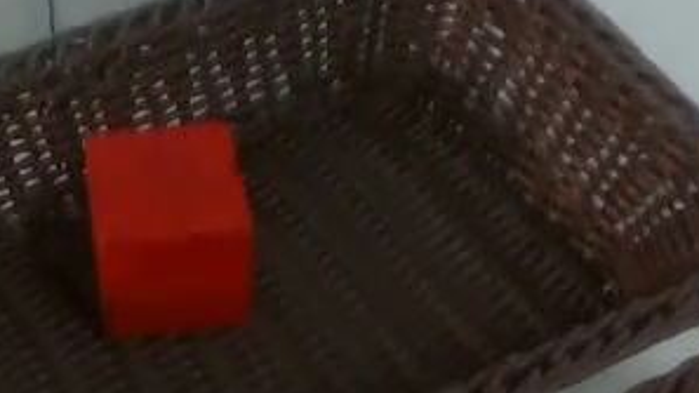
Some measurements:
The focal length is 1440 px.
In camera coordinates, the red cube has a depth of 45.5 cm.
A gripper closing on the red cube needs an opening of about 4.9 cm.
